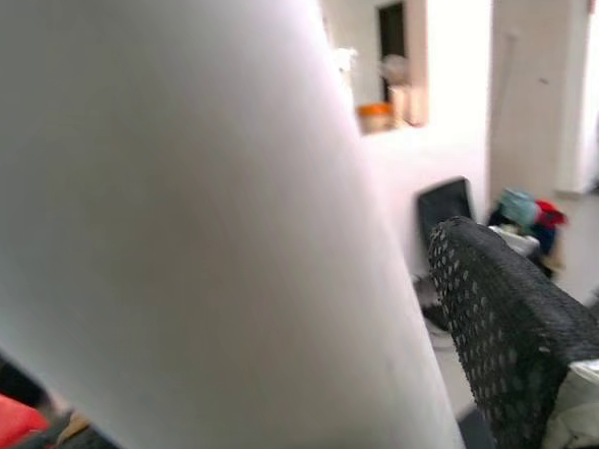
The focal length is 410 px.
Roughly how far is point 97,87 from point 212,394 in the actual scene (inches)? ~1.5 inches
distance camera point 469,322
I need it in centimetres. ~7.7 centimetres
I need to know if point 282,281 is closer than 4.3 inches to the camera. yes
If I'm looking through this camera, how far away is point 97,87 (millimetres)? ~43 millimetres
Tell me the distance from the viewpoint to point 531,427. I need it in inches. ~2.6 inches
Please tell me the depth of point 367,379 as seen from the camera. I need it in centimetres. ~5.8 centimetres
